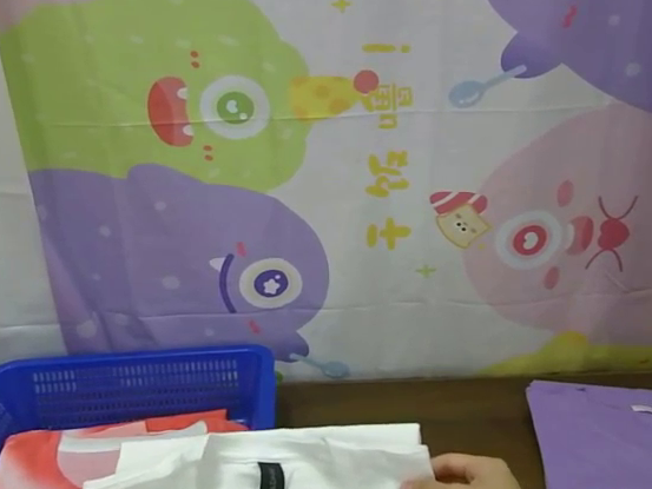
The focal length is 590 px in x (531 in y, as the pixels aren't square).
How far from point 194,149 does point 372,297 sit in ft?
1.050

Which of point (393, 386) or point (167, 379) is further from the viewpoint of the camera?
point (393, 386)

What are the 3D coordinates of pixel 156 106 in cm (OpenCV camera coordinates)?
(-19.4, -17.7, 67.9)

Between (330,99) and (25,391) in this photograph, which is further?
(25,391)

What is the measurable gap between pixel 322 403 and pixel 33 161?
51.7cm

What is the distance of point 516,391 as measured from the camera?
0.866m

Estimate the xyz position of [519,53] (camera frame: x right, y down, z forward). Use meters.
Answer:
(0.219, -0.239, 0.650)

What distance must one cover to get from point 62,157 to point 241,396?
1.287 feet

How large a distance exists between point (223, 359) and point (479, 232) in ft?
1.239

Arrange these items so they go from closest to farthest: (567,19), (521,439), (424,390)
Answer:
(567,19), (521,439), (424,390)

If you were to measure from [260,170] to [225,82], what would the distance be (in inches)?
4.83

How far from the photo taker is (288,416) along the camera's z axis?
0.791 meters

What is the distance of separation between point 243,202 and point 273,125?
115 millimetres

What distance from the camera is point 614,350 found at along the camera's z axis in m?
0.869

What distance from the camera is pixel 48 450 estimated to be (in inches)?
28.60

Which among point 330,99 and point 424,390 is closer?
point 330,99

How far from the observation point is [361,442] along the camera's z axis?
0.481 meters

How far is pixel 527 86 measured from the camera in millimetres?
673

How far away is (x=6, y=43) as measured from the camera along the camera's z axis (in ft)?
2.181

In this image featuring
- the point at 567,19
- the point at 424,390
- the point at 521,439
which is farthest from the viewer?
the point at 424,390

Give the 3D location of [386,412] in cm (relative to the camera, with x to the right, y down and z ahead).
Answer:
(8.4, 25.5, 82.7)

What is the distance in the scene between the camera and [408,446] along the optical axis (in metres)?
0.474

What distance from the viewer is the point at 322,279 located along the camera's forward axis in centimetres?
79.6
